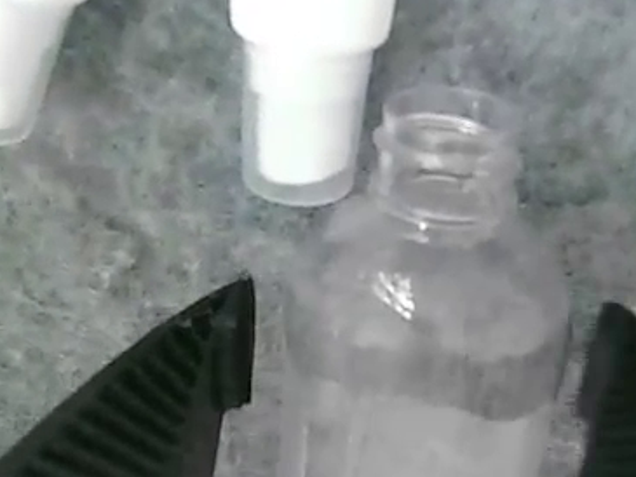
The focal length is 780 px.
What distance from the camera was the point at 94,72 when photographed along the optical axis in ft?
0.42

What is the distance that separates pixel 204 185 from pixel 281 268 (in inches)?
0.83

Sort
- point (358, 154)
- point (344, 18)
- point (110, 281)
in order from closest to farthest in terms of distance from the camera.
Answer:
1. point (344, 18)
2. point (358, 154)
3. point (110, 281)

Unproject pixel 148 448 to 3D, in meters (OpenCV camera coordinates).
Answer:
(-0.020, 0.025, 0.098)

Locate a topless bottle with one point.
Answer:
[431,376]

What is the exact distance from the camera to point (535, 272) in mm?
126

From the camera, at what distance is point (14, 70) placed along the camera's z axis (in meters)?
0.11

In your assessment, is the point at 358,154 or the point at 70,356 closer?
the point at 358,154

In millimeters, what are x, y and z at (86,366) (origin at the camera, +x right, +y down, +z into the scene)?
(-46, 25, 159)

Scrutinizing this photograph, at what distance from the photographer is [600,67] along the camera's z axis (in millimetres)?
121

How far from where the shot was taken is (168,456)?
9.7 centimetres

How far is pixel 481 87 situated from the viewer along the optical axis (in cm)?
12.4

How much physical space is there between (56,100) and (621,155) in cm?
9.4

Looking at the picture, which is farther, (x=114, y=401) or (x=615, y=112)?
(x=615, y=112)

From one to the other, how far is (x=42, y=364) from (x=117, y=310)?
0.85 inches

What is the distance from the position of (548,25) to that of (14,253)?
0.10 meters

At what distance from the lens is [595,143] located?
12.7cm

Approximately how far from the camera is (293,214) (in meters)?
0.14
